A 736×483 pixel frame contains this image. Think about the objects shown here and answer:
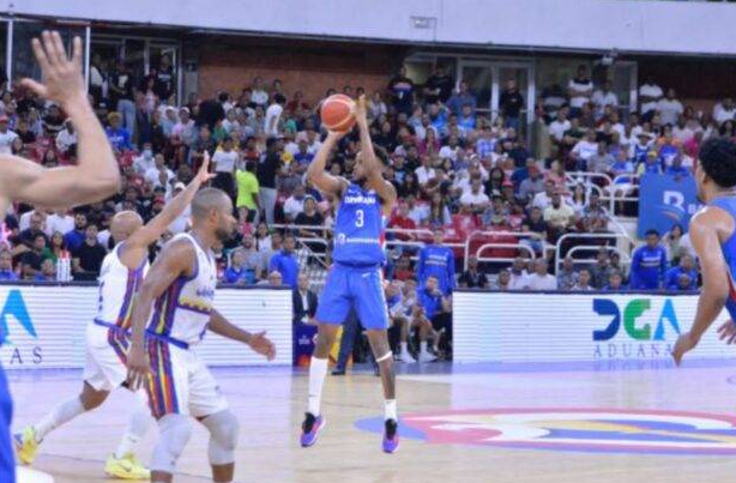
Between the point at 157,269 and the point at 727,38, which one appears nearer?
the point at 157,269

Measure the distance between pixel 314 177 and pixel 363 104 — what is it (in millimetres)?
707

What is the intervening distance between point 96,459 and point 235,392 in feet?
19.5

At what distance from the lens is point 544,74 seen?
116ft

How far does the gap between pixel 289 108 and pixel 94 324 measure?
19121 millimetres

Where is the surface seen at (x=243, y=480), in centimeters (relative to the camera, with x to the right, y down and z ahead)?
(-86, 165, 1076)

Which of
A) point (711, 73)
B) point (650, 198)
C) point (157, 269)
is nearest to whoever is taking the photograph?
point (157, 269)

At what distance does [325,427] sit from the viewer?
14.2 meters

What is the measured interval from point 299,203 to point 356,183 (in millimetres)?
12331

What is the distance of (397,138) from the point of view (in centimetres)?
2917

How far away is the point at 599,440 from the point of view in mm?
13565

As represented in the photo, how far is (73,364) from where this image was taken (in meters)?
20.1

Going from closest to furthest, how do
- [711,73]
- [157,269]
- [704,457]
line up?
1. [157,269]
2. [704,457]
3. [711,73]

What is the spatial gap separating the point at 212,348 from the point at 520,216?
808 centimetres

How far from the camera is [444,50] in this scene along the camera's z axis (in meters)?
34.2

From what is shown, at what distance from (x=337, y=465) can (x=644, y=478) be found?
2263 millimetres

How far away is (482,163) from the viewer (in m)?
29.0

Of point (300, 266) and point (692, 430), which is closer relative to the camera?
point (692, 430)

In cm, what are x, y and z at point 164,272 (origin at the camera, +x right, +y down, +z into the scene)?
(-109, 17, 838)

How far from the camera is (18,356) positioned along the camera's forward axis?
1959 cm

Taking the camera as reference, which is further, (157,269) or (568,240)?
(568,240)

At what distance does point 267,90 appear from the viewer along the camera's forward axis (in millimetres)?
31785

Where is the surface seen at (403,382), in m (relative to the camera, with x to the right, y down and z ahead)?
(0.44, 1.77, 19.45)
